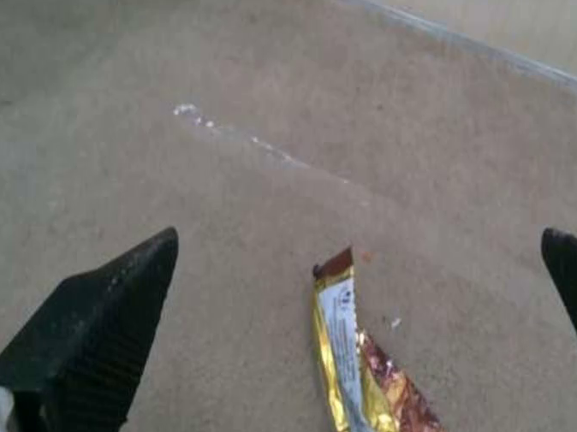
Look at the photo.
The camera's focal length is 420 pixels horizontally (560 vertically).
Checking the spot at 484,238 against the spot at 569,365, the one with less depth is the spot at 569,365.
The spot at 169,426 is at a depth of 0.271 meters.
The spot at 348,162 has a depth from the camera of 0.452 meters.
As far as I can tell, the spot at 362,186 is 0.427 meters from the camera.
